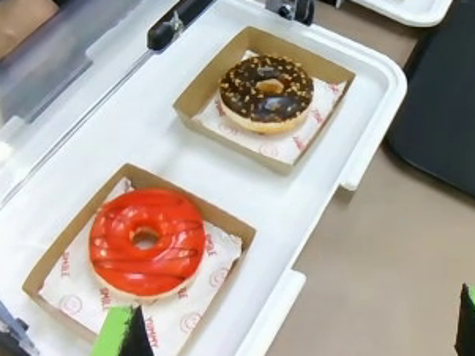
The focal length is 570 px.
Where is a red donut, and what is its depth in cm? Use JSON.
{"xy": [147, 233], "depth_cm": 44.7}
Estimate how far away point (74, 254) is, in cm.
45.0
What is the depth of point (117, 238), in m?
0.433
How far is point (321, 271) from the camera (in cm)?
48.3
